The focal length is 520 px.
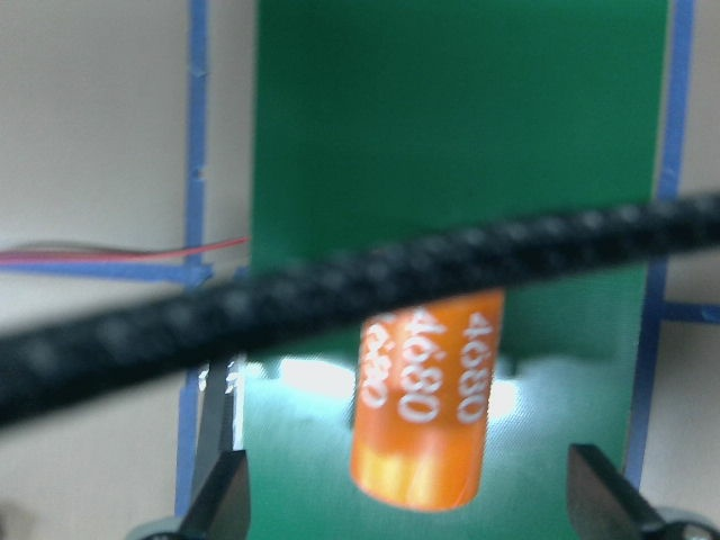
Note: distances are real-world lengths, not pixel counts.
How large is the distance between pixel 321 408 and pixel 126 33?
0.212 meters

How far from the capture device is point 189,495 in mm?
286

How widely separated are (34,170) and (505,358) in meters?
0.253

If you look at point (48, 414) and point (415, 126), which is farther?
point (415, 126)

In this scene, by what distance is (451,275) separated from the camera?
18.5 centimetres

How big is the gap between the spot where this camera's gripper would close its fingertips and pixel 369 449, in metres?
0.014

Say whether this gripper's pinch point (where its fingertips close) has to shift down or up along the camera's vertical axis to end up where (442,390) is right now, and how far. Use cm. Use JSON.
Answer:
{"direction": "up", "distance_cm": 2.0}

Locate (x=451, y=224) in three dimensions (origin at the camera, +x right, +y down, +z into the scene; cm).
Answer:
(3.2, -1.7, 19.1)

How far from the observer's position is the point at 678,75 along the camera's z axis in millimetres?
255

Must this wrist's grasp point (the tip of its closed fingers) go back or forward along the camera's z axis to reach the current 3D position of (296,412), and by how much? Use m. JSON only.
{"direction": "forward", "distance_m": 0.040}

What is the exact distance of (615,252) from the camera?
7.50 inches

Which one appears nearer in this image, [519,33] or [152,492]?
[519,33]

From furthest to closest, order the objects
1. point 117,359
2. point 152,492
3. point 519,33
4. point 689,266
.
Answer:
point 152,492, point 689,266, point 519,33, point 117,359

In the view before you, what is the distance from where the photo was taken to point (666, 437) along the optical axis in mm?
274

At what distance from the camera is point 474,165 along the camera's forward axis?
7.47 inches

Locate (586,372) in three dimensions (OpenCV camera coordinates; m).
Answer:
(0.083, 0.037, 0.193)

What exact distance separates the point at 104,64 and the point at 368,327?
0.207 m

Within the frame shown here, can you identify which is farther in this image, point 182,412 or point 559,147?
point 182,412

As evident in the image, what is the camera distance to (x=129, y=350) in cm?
14.0

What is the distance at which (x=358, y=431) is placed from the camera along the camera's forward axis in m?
0.177

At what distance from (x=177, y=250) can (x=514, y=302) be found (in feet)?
0.572

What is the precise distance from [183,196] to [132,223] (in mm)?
31

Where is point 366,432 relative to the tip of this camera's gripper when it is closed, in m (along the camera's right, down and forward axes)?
(-0.011, -0.005, 0.011)

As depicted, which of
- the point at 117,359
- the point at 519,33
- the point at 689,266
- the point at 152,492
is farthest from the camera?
the point at 152,492

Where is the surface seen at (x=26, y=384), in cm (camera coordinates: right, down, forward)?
(-9.2, 3.1, 14.2)

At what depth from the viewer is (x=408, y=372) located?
165 mm

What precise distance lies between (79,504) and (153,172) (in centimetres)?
18.9
